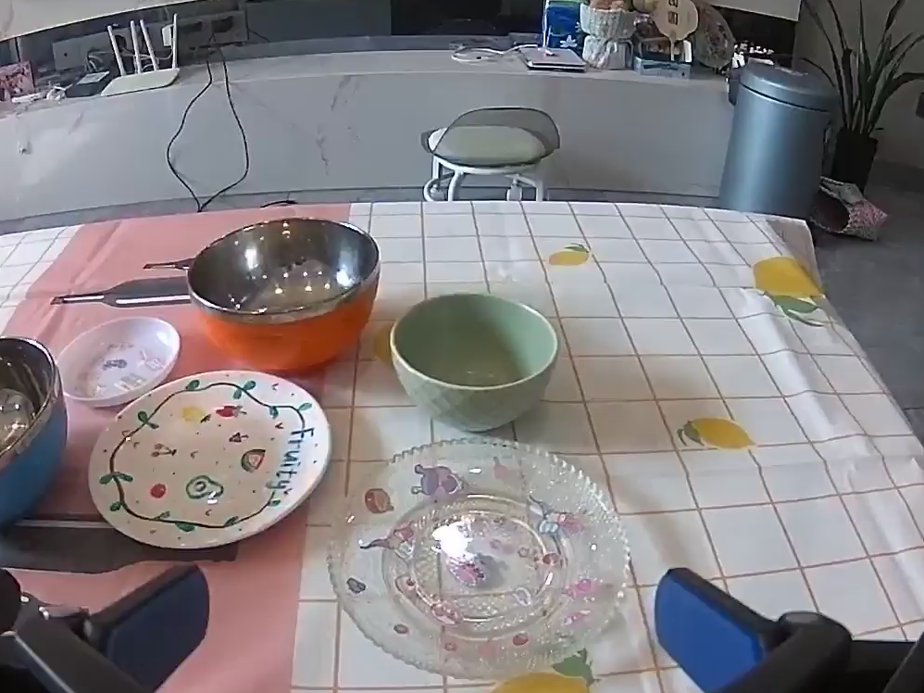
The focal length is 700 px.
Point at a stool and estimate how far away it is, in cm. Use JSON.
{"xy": [504, 144], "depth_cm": 130.0}
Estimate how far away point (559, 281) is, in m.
0.551
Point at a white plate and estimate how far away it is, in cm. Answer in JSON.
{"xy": [206, 461], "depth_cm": 38.7}
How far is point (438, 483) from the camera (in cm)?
38.3
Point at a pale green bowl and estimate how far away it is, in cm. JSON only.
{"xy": [473, 357], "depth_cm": 44.5}
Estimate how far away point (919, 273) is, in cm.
143.1
